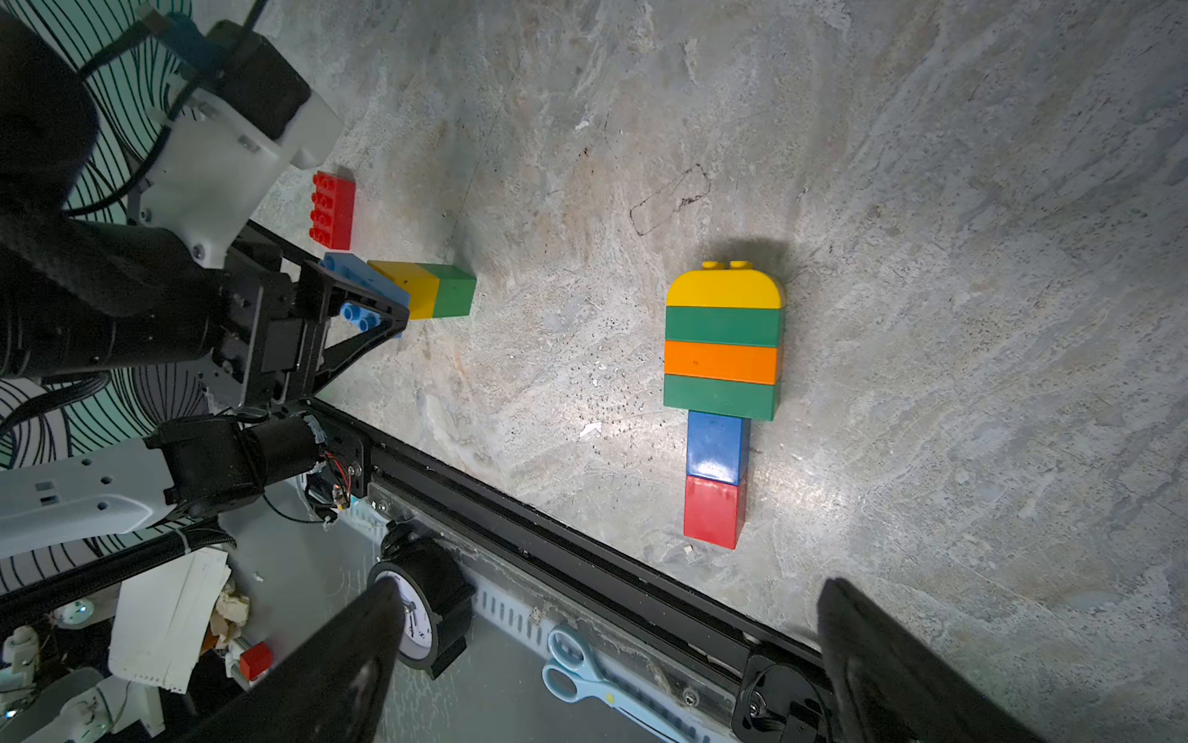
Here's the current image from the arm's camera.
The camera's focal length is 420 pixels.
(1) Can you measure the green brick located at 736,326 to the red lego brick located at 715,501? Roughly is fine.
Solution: 98 mm.
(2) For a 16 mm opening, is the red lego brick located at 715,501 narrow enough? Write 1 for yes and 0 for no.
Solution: 0
